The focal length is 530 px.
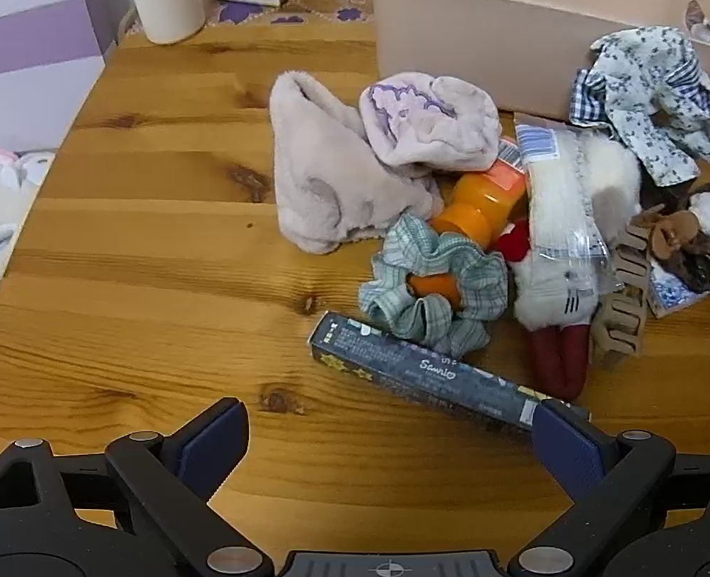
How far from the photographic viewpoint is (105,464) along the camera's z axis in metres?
0.09

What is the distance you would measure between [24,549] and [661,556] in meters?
0.09

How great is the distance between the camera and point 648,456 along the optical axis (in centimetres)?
8.4

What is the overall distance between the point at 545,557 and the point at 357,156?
255 millimetres

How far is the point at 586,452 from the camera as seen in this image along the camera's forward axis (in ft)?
0.33

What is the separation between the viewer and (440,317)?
10.59 inches

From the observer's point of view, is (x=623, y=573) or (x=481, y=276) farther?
(x=481, y=276)

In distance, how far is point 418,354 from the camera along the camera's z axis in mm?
272

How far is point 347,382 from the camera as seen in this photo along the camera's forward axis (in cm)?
29.5

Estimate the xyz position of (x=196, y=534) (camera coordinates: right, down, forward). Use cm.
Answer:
(-2.3, 3.5, 6.8)

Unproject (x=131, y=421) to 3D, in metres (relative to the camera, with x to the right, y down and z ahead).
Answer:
(-0.135, 0.079, 0.289)

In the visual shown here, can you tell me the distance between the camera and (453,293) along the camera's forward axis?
0.899 feet

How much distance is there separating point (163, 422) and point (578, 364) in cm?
24.2

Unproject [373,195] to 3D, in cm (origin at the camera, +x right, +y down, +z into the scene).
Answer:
(1.0, -5.3, 29.6)

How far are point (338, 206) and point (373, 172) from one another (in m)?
0.03

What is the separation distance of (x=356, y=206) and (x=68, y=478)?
236 millimetres

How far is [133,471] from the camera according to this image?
0.09 metres

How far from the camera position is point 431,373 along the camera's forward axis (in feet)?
0.88
